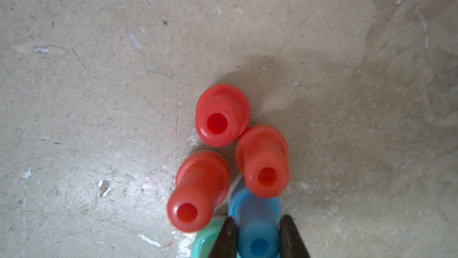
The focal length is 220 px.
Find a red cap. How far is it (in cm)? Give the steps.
Pixel: (263, 147)
Edges: (261, 125), (264, 197)
Apparent size = sqrt((264 - 261)**2 + (197 - 125)**2) = 72 px
Physical size ~ 3.2 cm
Depth = focal length * physical size / apparent size = 220 * 3.2 / 72 = 9.8 cm
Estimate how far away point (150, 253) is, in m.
0.122
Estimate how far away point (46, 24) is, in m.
0.107
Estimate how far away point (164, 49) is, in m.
0.112
